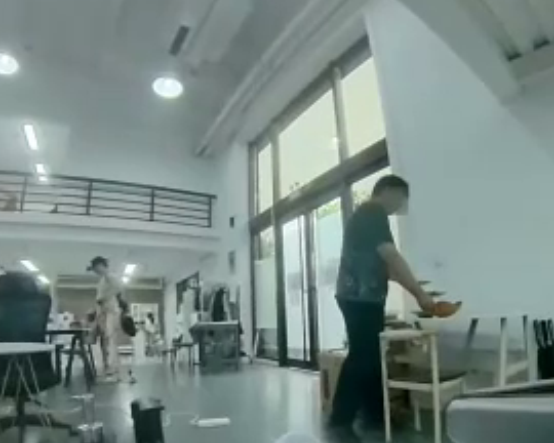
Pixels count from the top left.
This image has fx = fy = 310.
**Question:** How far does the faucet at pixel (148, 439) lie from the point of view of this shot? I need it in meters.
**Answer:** 0.331m

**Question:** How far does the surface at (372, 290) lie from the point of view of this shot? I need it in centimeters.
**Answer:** 179.7cm

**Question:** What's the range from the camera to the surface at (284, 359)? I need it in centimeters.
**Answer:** 453.5cm

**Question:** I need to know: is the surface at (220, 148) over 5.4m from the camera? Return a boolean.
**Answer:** True

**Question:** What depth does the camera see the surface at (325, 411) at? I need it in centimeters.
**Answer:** 216.9cm

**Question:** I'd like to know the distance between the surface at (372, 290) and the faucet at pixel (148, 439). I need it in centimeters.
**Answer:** 165.6cm

